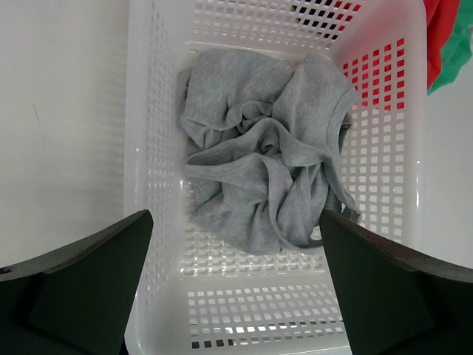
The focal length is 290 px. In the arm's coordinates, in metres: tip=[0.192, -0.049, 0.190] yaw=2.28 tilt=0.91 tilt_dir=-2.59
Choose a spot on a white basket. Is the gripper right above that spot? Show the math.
White basket: at (209, 299)
Where the gripper would land: (207, 199)
Offset right in the picture ~ 0.002 m
Offset up in the picture ~ -0.106 m
Picture right, in the arm's axes = (cos(yaw), sin(yaw)) = (cos(2.28), sin(2.28)) = (-0.651, 0.759)
Picture up, in the arm's axes = (-sin(yaw), cos(yaw)) = (-0.759, -0.651)
Move = offset right * picture right + offset up * picture up = 0.002 * (-0.651, 0.759) + (-0.106) * (-0.759, -0.651) = (0.079, 0.071) m
New position = tip + move = (0.192, -0.049) + (0.079, 0.071) = (0.271, 0.022) m
Distance to move = sqrt(0.079**2 + 0.071**2) = 0.106 m
Lined up (within 0.02 m)? 0.106 >= 0.02, so no
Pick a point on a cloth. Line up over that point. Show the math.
Cloth: at (264, 122)
Where the gripper would land: (207, 199)
Offset right in the picture ~ 0.053 m
Offset up in the picture ~ 0.076 m
Picture right, in the arm's axes = (cos(yaw), sin(yaw)) = (cos(2.28), sin(2.28)) = (-0.651, 0.759)
Picture up, in the arm's axes = (-sin(yaw), cos(yaw)) = (-0.759, -0.651)
Move = offset right * picture right + offset up * picture up = 0.053 * (-0.651, 0.759) + 0.076 * (-0.759, -0.651) = (-0.092, -0.009) m
New position = tip + move = (0.192, -0.049) + (-0.092, -0.009) = (0.100, -0.058) m
Distance to move = sqrt((-0.092)**2 + (-0.009)**2) = 0.092 m
Already lined up (within 0.02 m)? 0.092 >= 0.02, so no
